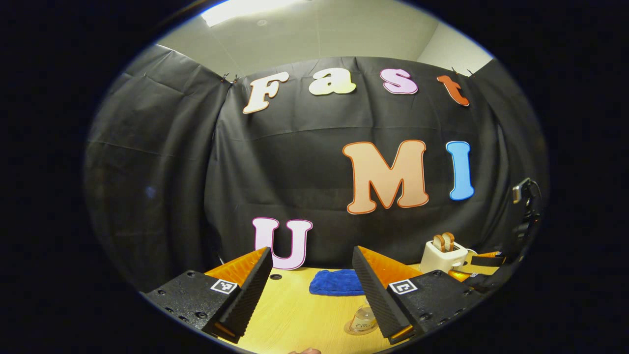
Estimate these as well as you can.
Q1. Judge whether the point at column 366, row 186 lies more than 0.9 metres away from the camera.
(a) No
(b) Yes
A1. (a) No

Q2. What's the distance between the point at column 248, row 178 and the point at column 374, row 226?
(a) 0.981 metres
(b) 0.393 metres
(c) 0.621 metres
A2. (c) 0.621 metres

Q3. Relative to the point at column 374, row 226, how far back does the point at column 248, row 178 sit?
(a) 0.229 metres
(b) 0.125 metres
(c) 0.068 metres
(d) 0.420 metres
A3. (b) 0.125 metres

